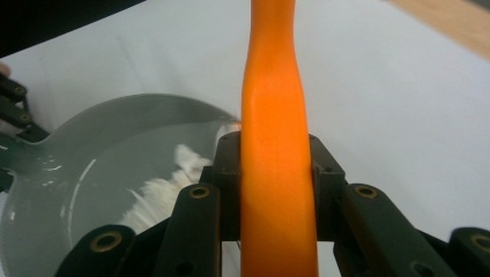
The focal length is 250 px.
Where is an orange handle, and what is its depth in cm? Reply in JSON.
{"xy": [277, 234], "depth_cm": 7.2}
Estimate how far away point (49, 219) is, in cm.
20.3
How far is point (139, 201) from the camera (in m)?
0.206
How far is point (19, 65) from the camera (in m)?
0.298
